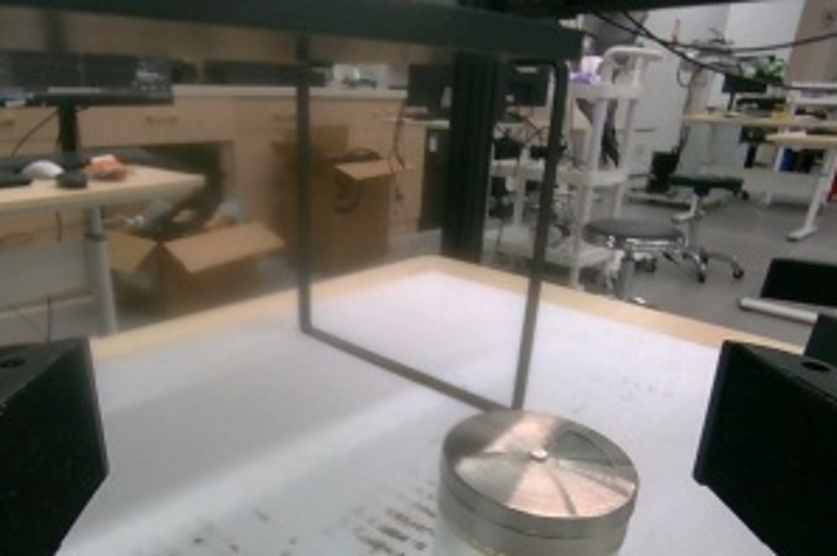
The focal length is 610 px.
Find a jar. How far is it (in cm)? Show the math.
Pixel: (532, 554)
Endpoints: (436, 538), (615, 553)
Span in the image = sqrt((615 - 436)^2 + (553 - 538)^2) = 180 px
Physical span: about 4.3 cm
Depth = focal length * physical span / span in the image = 610 * 4.3 / 180 = 14.6 cm
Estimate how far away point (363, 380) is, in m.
0.422
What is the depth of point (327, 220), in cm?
277.5
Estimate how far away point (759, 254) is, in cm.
334.5
